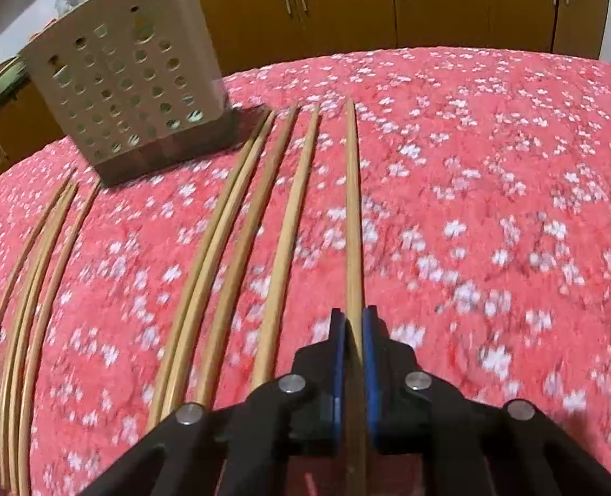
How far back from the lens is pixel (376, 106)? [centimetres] About 22.6 cm
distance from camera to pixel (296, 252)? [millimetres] About 158 mm
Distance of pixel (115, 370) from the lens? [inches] About 5.5 in
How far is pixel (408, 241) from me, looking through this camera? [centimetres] About 14.8 cm
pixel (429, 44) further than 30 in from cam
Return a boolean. True
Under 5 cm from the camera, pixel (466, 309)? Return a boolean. False
